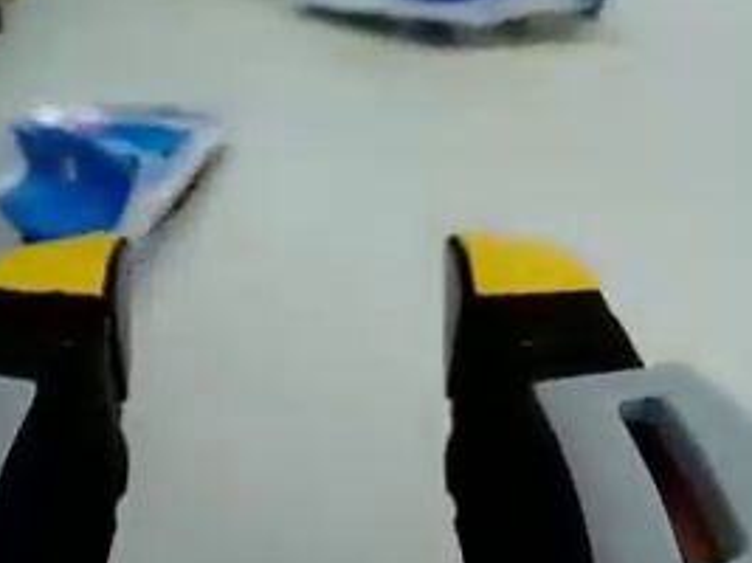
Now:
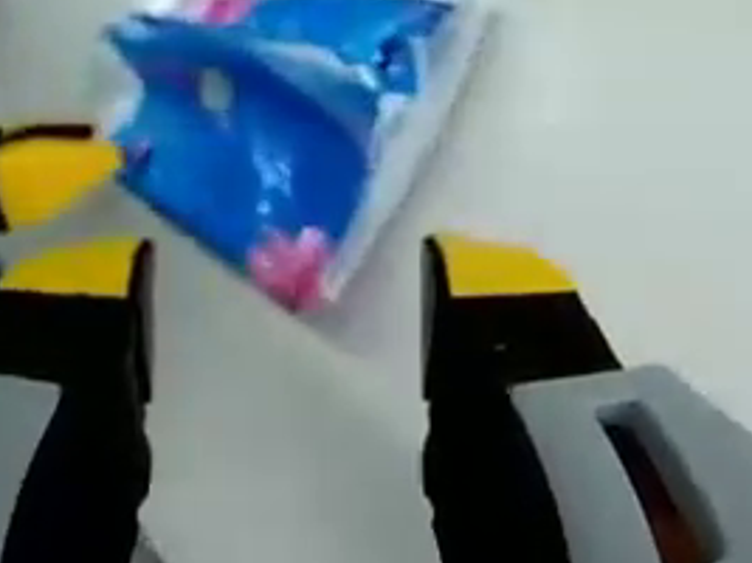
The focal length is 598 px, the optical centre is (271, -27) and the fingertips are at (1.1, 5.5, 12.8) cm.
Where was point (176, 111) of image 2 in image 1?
[44, 181]
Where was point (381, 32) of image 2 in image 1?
[166, 145]
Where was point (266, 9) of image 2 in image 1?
[109, 128]
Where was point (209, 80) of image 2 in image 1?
[68, 163]
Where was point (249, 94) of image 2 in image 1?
[88, 173]
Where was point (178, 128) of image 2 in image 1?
[45, 184]
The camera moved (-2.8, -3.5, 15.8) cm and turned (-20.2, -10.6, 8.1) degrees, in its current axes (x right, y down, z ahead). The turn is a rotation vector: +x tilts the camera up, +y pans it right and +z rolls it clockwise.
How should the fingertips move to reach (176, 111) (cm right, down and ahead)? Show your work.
Match in image 1: (44, 181)
Lens distortion: too large to triangulate
Depth by eye ≈ 21.4 cm
Right of the camera ≈ -3.5 cm
Down from the camera ≈ 5.1 cm
Offset = (right, down, depth) − fingertips = (-3.5, 5.1, 21.4) − (1.1, 5.5, 12.8) = (-4.6, -0.4, 8.6) cm
Between the fingers? no
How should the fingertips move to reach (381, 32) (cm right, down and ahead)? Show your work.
Match in image 1: (166, 145)
Lens distortion: too large to triangulate
Depth by eye ≈ 17.2 cm
Right of the camera = (x − centre x) × depth / focal length = (381 − 271) × 17.2 / 598 = 3.2 cm
Down from the camera = (y − centre y) × depth / focal length = (32 − (-27)) × 17.2 / 598 = 1.7 cm
Offset = (right, down, depth) − fingertips = (3.2, 1.7, 17.2) − (1.1, 5.5, 12.8) = (2.1, -3.8, 4.4) cm
Between the fingers? no
